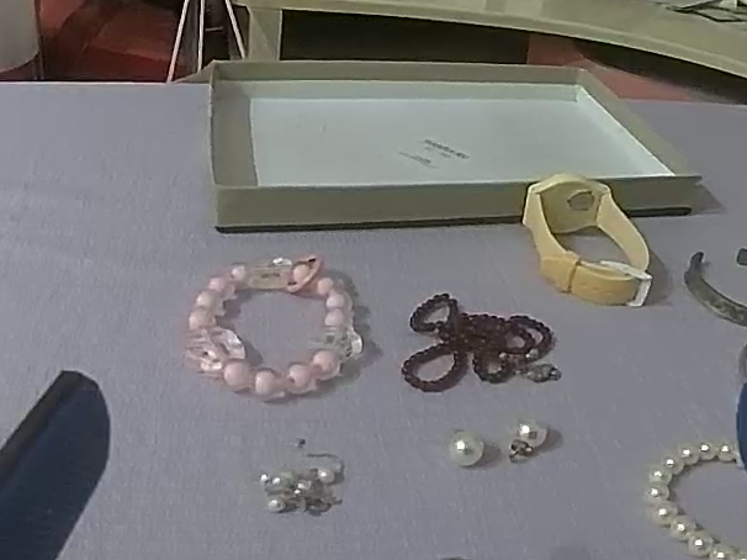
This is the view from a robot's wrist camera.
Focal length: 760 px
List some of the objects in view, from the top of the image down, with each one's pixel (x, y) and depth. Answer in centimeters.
1. shallow white box: [295, 143], 49.4 cm
2. yellow wristwatch: [556, 206], 41.5 cm
3. pink bead bracelet: [216, 350], 30.3 cm

